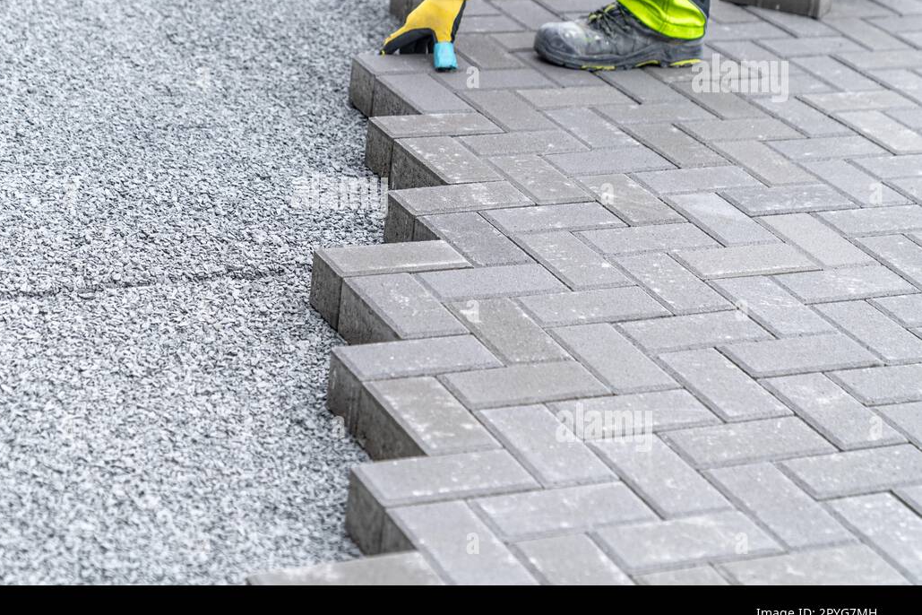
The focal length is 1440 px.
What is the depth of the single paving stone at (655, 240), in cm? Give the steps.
Opposite edges: (589, 244), (708, 236)
Actual size ~ 26.9 cm
Apparent size = sqrt((708 - 589)**2 + (244 - 236)**2) = 119 px
Depth = focal length * actual size / apparent size = 1440 * 26.9 / 119 = 325.5 cm
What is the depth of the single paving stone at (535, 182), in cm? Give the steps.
Opposite edges: (490, 159), (592, 198)
Actual size ~ 26.4 cm
Apparent size = sqrt((592 - 490)**2 + (198 - 159)**2) = 109 px
Depth = focal length * actual size / apparent size = 1440 * 26.4 / 109 = 348.8 cm
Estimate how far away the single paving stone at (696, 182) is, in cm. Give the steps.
Opposite edges: (643, 184), (751, 176)
Actual size ~ 26.7 cm
Apparent size = sqrt((751 - 643)**2 + (184 - 176)**2) = 108 px
Depth = focal length * actual size / apparent size = 1440 * 26.7 / 108 = 356.0 cm
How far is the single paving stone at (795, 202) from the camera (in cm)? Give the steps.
Opposite edges: (730, 202), (845, 197)
Actual size ~ 27.9 cm
Apparent size = sqrt((845 - 730)**2 + (202 - 197)**2) = 115 px
Depth = focal length * actual size / apparent size = 1440 * 27.9 / 115 = 349.4 cm
